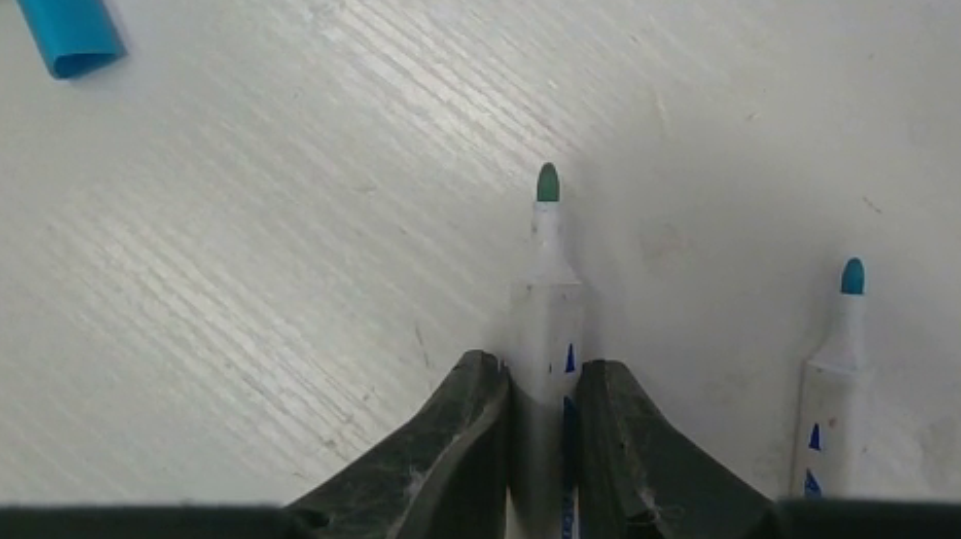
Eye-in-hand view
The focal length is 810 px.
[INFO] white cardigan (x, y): not in the image
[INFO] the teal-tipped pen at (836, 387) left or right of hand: right
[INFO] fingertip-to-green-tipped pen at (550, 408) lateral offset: 1 mm to the right
